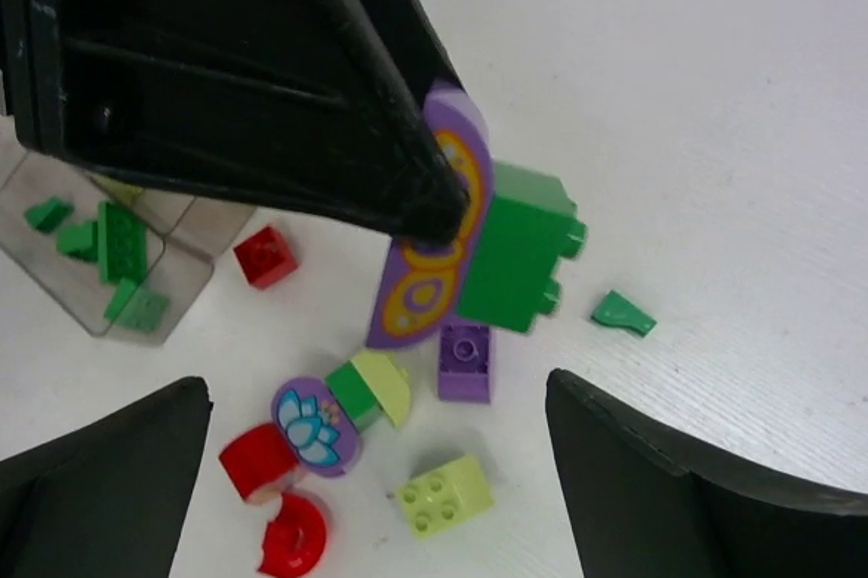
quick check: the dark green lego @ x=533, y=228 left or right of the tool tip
right
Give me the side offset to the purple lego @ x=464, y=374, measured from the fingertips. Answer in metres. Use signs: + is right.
+0.046
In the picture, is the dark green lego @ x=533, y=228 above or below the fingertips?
above
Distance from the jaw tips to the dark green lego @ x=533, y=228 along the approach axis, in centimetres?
1.6
